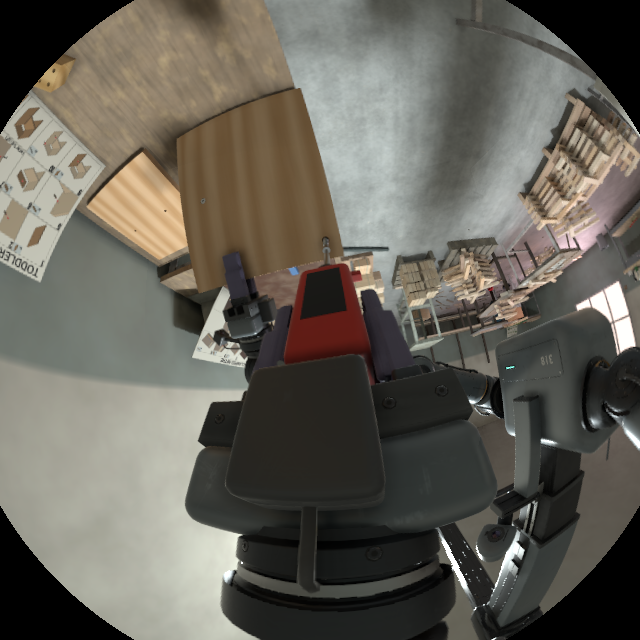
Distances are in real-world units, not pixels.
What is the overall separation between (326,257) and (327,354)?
0.177 meters

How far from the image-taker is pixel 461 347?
494.7cm

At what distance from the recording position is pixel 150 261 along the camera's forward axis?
64.7 cm

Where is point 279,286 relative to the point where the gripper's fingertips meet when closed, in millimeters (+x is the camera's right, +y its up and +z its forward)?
(-165, 126, 696)

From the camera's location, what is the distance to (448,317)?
4786mm

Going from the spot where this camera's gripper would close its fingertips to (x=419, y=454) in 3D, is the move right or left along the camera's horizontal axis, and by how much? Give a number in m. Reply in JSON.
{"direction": "right", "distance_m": 0.019}

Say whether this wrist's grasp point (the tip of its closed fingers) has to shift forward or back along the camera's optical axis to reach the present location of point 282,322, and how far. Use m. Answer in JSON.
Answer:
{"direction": "back", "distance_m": 0.022}

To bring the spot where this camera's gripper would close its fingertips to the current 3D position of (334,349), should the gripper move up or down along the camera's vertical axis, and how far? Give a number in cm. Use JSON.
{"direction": "down", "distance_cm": 1.7}

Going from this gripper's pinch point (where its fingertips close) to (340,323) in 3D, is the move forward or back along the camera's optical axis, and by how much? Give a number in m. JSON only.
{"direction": "back", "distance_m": 0.048}

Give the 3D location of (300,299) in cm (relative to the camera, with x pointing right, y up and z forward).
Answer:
(-1.2, 1.3, 14.1)

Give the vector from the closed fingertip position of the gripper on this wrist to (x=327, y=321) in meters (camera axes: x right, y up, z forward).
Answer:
(-0.003, -0.005, -0.044)

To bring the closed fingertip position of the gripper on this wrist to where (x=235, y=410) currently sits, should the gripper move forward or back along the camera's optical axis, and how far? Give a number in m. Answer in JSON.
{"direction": "back", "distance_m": 0.083}

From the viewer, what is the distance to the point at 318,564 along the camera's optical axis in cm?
2.5

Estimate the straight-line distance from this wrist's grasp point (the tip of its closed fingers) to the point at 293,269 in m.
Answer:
0.597

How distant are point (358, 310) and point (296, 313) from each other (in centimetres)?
3.6

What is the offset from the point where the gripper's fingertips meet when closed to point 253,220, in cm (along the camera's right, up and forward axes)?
(-11.3, 15.5, 16.4)

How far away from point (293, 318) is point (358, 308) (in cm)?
3.7

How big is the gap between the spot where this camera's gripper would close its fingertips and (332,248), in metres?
0.197

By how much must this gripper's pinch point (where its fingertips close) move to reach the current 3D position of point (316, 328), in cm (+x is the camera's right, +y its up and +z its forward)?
(-0.9, -0.9, -4.7)

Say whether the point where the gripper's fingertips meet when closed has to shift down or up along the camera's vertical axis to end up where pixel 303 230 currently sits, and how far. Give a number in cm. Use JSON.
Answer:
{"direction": "up", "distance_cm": 13.2}
